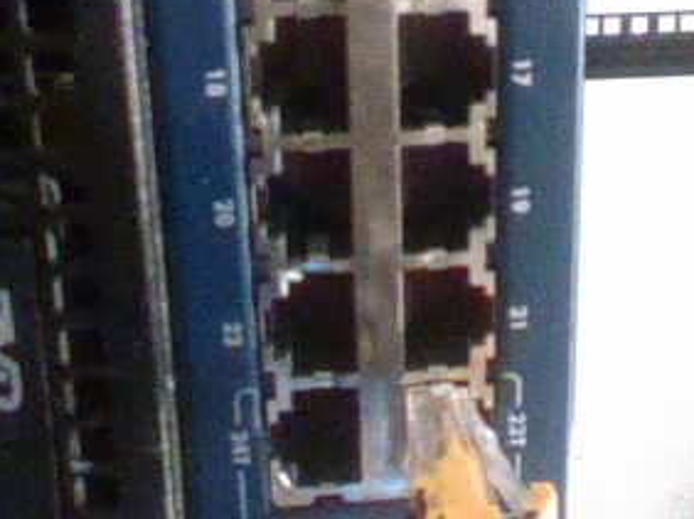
Q: How far is the blue switch seen at (185, 392) from me, looking through this camera? Report lengths in inches. Leave out the unit.
A: 6.6
Q: Depth to pixel (89, 485), please. Report lengths in inches. Leave out the unit.
A: 6.3
Q: For this image, determine the depth of the port block seen at (370, 97). Report lengths in inches. Leave out the unit.
A: 6.1
Q: the camera and pixel (326, 483) more than 10 inches apart?
A: no
